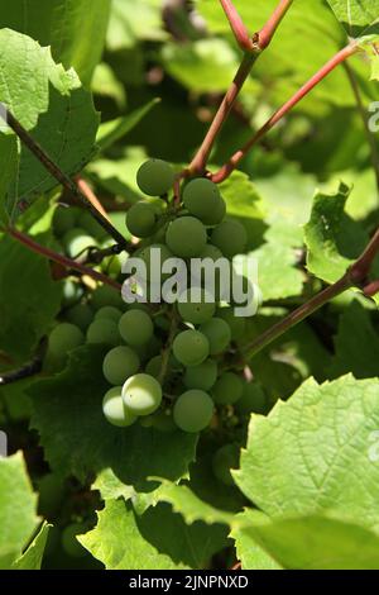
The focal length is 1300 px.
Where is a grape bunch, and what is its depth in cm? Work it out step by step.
Pixel: (163, 334)
Endpoints: (140, 167), (219, 479)
Size in the image = √((219 − 140)² + (479 − 167)²) = 322 px
Real size ≈ 10.8 cm
Distance = focal length × real size / size in the image = 1300 × 10.8 / 322 = 43.6 cm
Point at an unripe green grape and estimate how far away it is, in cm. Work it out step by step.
Pixel: (204, 201)
Endpoints: (191, 181), (219, 222)
Size in the image = √((219 − 191)² + (222 − 181)²) = 50 px
Real size ≈ 1.6 cm
Distance = focal length × real size / size in the image = 1300 × 1.6 / 50 = 41.6 cm
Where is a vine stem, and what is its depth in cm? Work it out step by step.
Pixel: (284, 110)
Endpoints: (214, 181), (354, 42)
Size in the image = √((354 − 214)² + (181 − 42)²) = 197 px
Real size ≈ 6.9 cm
Distance = focal length × real size / size in the image = 1300 × 6.9 / 197 = 45.5 cm
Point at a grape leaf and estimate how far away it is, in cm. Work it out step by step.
Pixel: (95, 436)
Endpoints: (32, 385), (176, 479)
Size in the image = √((176 − 32)² + (479 − 385)²) = 172 px
Real size ≈ 5.9 cm
Distance = focal length × real size / size in the image = 1300 × 5.9 / 172 = 44.6 cm
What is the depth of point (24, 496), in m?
0.35
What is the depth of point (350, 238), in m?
0.48
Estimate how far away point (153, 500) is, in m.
0.43
